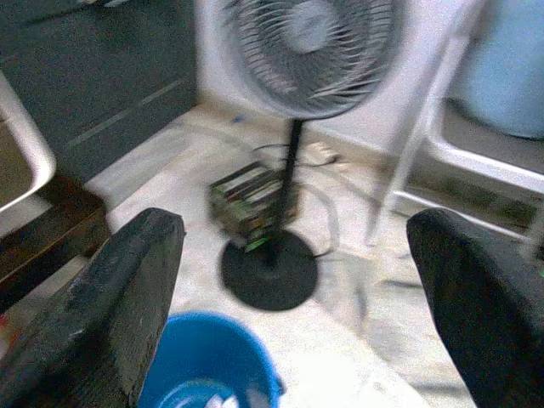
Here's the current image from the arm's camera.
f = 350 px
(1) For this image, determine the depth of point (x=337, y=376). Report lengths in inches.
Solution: 30.8 in.
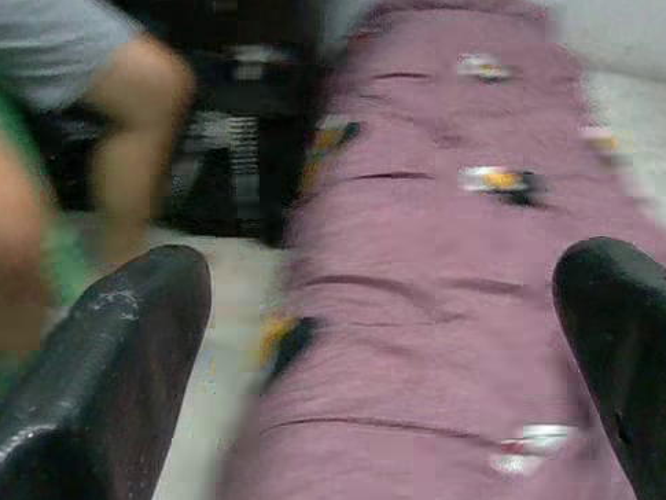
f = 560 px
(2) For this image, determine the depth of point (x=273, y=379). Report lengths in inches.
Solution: 18.5 in.
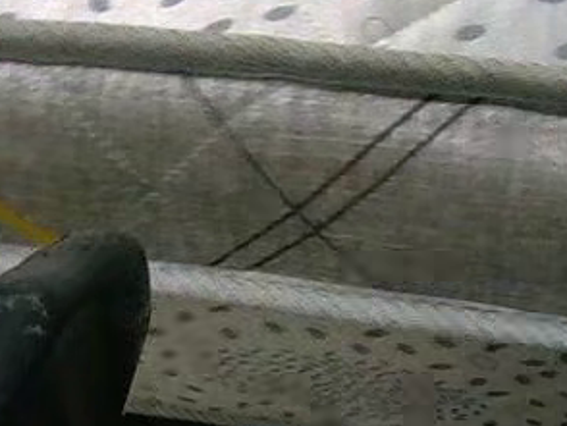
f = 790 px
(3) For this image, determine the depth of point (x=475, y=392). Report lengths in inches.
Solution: 10.7 in.
